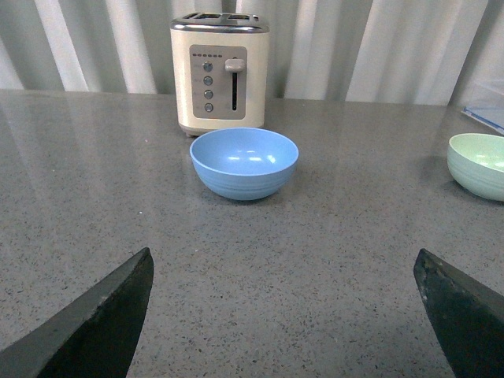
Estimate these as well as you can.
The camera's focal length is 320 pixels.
Q1. Left of the end effector or right of it, where's the green bowl at (479, 164)?
A) right
B) left
A1. A

Q2. Is the blue bowl at (245, 163) located on the left relative to the gripper in this image?
A) Yes
B) No
A2. A

